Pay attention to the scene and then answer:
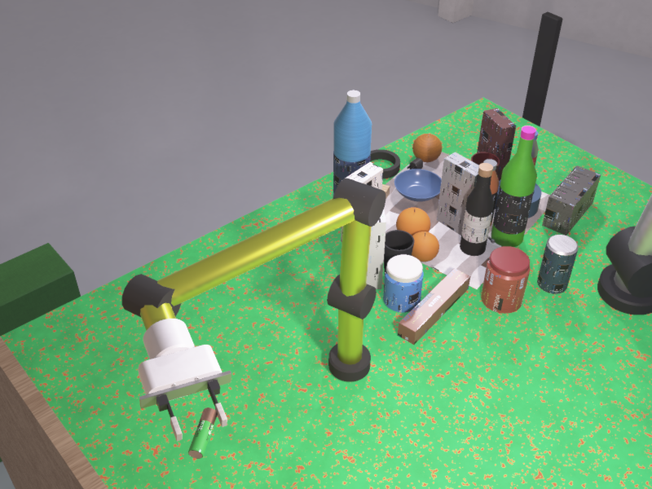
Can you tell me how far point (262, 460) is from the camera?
141.3cm

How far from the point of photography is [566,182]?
1891mm

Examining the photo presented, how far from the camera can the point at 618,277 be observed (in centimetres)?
169.3

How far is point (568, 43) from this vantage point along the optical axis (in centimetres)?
456.8

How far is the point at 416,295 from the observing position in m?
1.661

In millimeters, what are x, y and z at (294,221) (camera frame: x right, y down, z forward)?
(-51, -38, 1281)

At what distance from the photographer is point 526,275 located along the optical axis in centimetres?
162.8

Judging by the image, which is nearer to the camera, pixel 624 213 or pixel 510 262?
pixel 510 262

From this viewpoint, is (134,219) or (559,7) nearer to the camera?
(134,219)

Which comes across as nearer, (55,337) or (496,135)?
(55,337)

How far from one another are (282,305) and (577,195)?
2.440 feet

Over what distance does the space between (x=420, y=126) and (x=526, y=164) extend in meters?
2.225

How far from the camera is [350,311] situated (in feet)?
4.673

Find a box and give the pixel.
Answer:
(496, 137)

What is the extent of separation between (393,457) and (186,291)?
494 millimetres

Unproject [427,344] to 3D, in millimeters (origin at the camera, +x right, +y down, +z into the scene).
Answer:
(209, 205, 1623)

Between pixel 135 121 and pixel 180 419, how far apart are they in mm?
2714

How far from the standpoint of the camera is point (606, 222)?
191.9cm
